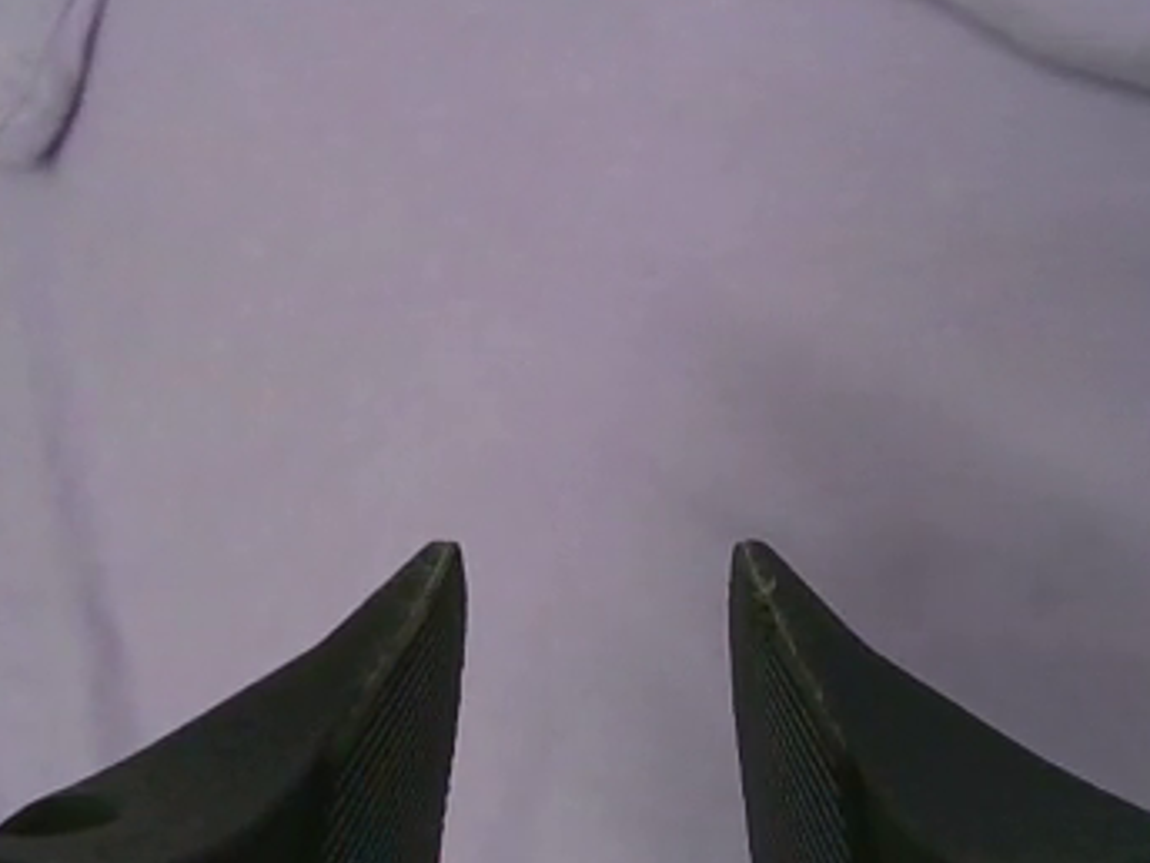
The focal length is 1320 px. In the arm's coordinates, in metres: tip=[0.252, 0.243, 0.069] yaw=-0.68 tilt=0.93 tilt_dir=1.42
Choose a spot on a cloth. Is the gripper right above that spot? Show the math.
Cloth: pixel (513, 202)
Going straight down, the gripper lands at: (806, 499)
Offset right in the image: about -0.054 m
Offset up in the image: about 0.044 m
Image right, in the arm's axes = (cos(yaw), sin(yaw)) = (cos(-0.68), sin(-0.68)) = (0.778, -0.629)
Image up, in the arm's axes = (-sin(yaw), cos(yaw)) = (0.629, 0.778)
Move = offset right * image right + offset up * image up = -0.054 * (0.778, -0.629) + 0.044 * (0.629, 0.778) = (-0.014, 0.068) m
New position = tip + move = (0.252, 0.243) + (-0.014, 0.068) = (0.238, 0.311) m
Distance to move = sqrt((-0.014)^2 + 0.068^2) = 0.069 m
Lined up (within 0.02 m)? 0.069 >= 0.02, so no
